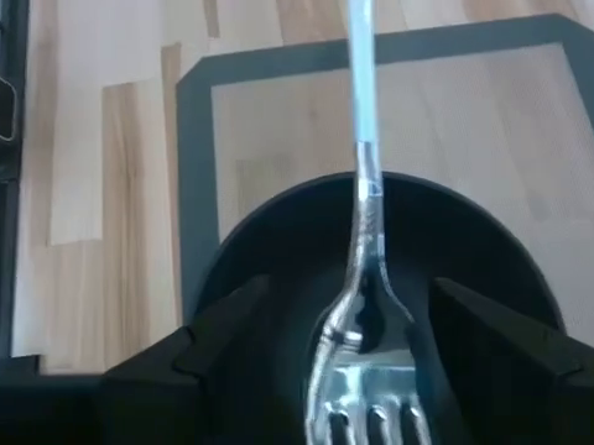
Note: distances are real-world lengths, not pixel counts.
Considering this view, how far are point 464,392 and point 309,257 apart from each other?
0.124m

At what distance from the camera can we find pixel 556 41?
0.885ft

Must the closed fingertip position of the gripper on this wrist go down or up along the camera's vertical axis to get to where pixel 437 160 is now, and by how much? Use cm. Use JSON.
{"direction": "up", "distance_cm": 5.9}

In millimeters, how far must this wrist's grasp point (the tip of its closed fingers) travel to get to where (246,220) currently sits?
81

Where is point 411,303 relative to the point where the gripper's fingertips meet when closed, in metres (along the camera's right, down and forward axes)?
(0.041, 0.021, 0.085)

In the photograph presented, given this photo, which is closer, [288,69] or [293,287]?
[293,287]

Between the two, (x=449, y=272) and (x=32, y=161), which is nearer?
(x=449, y=272)

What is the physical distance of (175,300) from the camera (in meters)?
0.238

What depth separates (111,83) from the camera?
0.288m

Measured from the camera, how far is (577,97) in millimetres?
256

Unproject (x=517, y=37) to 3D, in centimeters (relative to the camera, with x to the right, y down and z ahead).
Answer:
(15.5, -13.0, 27.3)

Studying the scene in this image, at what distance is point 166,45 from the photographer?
29.5cm

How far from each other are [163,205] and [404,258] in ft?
0.501

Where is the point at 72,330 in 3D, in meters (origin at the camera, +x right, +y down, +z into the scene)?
(-0.131, 0.063, 0.238)

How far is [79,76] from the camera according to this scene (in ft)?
0.960

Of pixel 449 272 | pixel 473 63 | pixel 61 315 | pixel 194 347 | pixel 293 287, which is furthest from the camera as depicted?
pixel 473 63

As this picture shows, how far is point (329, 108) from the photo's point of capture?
26.8 cm

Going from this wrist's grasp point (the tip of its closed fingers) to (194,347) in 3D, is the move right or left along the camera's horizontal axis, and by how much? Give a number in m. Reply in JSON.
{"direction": "left", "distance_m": 0.032}

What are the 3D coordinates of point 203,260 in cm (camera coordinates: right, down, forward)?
(-5.6, 2.3, 24.4)

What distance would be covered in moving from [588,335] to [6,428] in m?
0.262

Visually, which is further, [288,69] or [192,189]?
[288,69]

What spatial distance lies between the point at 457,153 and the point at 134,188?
208mm

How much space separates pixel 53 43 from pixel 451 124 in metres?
0.293

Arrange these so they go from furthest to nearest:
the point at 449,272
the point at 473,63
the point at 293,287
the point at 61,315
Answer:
the point at 473,63, the point at 61,315, the point at 293,287, the point at 449,272

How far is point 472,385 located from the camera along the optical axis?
0.267 ft

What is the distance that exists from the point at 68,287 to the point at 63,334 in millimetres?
27

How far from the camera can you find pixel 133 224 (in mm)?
255
